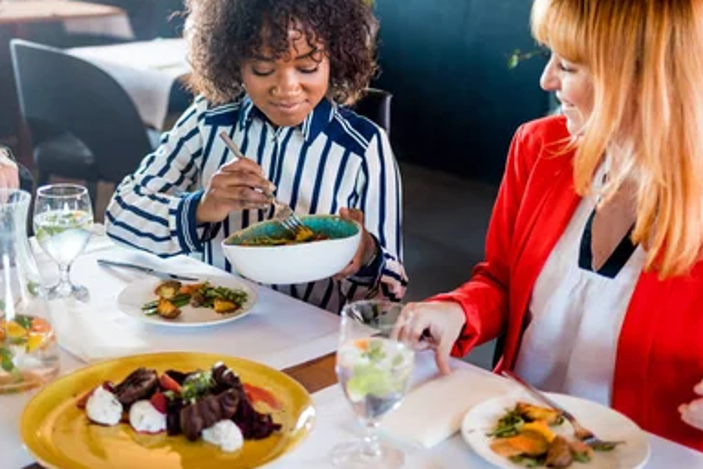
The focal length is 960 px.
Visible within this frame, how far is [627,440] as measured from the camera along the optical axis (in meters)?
1.02

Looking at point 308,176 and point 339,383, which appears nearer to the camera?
point 339,383

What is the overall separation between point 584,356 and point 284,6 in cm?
77

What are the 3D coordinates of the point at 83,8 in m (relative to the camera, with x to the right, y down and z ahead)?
(-1.49, -1.26, 5.31)

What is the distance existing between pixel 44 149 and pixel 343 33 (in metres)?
2.05

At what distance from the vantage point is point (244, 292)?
1.44 metres

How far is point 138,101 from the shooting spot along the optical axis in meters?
3.77

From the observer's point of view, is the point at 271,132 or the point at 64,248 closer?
the point at 64,248

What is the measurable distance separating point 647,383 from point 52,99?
2.61m

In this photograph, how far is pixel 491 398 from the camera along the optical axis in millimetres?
1107

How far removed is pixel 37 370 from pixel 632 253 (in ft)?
2.59

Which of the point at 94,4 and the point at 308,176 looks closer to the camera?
the point at 308,176

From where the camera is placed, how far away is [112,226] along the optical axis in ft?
5.48

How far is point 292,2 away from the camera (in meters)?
1.66

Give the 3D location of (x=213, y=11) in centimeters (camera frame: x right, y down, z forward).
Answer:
(-26, -41, 178)

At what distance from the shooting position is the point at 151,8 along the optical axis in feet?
19.5

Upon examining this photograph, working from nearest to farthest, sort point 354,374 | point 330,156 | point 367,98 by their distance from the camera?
point 354,374 → point 330,156 → point 367,98

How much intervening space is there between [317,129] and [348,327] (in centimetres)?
85

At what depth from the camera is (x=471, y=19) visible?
4940mm

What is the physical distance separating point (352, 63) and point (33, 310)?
35.3 inches

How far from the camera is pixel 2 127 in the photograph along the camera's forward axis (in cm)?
548

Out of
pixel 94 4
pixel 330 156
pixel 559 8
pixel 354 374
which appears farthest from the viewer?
pixel 94 4

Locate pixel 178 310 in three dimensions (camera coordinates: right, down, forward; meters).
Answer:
(-0.24, 0.11, 1.36)
